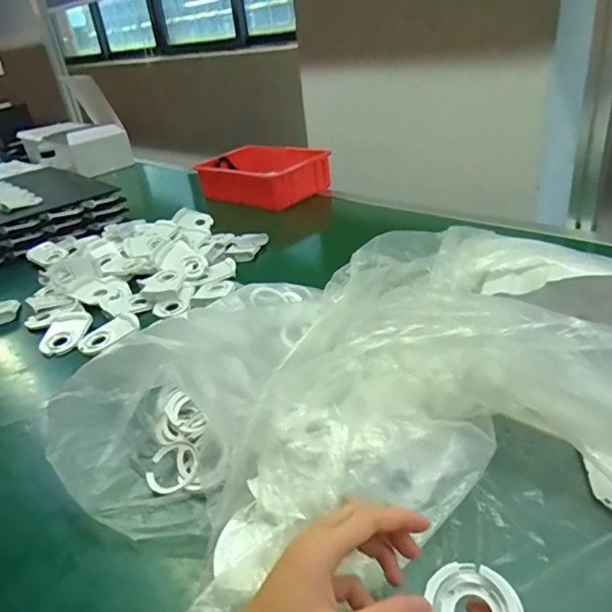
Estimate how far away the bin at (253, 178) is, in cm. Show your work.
Opposite edges: (197, 176), (330, 180)
Real size ≈ 32.9 cm
Size in the image = √((330 - 197)² + (180 - 176)²) = 133 px
Focal length ≈ 510 px
Distance from the camera = focal length · real size / size in the image = 510 · 32.9 / 133 = 126.2 cm
